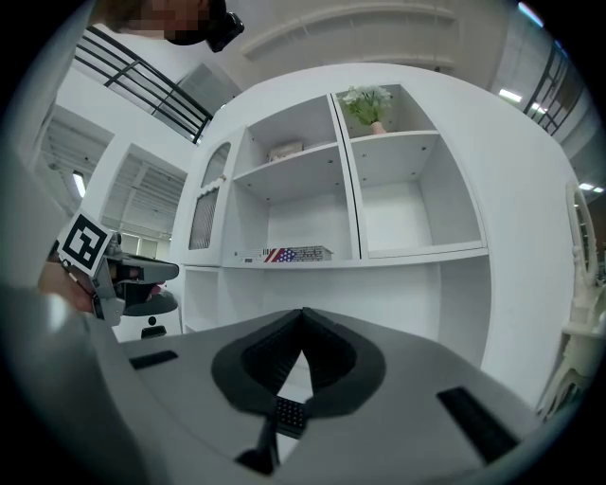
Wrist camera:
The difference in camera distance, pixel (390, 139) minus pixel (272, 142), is -343 mm.
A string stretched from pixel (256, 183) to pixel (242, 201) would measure 87 mm.
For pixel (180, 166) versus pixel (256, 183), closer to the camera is pixel (256, 183).
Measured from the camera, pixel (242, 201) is 520 mm away.
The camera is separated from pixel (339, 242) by 524 mm.
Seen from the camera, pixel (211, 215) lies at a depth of 477 mm.
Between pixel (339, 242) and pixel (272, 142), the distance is 596 mm.
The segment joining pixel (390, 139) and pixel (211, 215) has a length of 623 mm.
